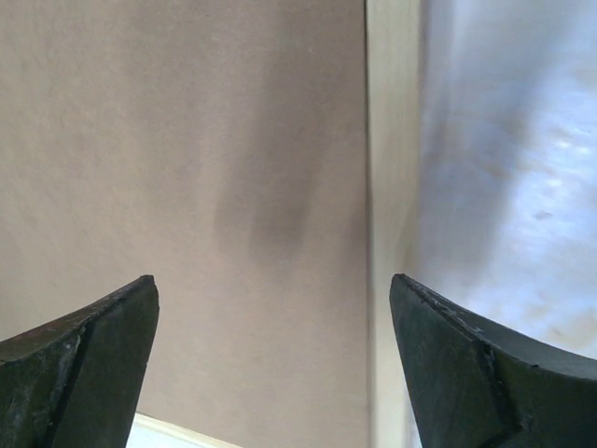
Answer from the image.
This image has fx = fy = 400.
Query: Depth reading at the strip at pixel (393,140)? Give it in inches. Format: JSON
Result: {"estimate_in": 5.6}
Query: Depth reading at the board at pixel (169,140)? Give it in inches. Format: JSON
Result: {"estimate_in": 6.8}
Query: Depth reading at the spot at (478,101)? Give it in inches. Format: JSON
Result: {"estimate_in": 5.3}
